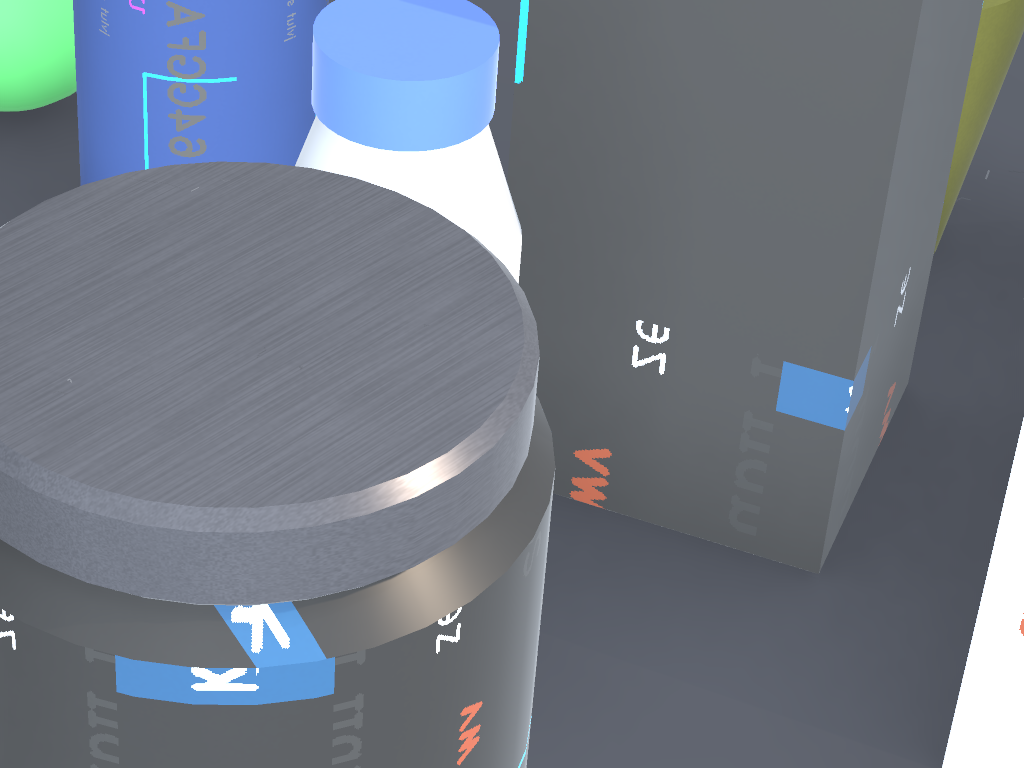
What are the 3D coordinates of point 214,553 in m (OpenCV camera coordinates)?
(-0.034, 0.019, 0.299)

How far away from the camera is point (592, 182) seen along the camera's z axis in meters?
0.481

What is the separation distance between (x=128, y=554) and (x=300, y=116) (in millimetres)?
260

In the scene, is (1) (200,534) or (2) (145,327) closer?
(1) (200,534)

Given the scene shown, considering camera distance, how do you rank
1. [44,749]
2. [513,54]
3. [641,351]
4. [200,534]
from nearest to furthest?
1. [200,534]
2. [44,749]
3. [641,351]
4. [513,54]

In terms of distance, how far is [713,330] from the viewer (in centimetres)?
49.0

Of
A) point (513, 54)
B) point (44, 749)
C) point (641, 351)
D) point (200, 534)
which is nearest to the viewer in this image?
point (200, 534)

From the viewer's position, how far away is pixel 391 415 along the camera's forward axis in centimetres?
31.3

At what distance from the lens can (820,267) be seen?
0.473m

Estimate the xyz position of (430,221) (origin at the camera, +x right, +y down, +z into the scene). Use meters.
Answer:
(-0.011, -0.021, 0.346)

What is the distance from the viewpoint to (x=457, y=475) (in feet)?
1.012

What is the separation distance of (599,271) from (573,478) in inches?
2.00

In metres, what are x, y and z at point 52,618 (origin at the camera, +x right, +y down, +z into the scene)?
(-0.054, 0.028, 0.309)

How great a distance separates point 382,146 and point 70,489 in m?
0.131

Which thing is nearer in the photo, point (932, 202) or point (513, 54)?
point (932, 202)

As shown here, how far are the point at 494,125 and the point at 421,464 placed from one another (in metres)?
0.339

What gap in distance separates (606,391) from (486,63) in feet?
0.353

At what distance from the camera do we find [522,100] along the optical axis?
477mm

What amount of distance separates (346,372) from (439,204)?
10.9cm

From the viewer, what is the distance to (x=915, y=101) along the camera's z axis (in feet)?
1.508

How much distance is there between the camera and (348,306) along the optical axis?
330mm

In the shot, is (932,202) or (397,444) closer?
(397,444)

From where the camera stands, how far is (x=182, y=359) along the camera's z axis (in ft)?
1.047
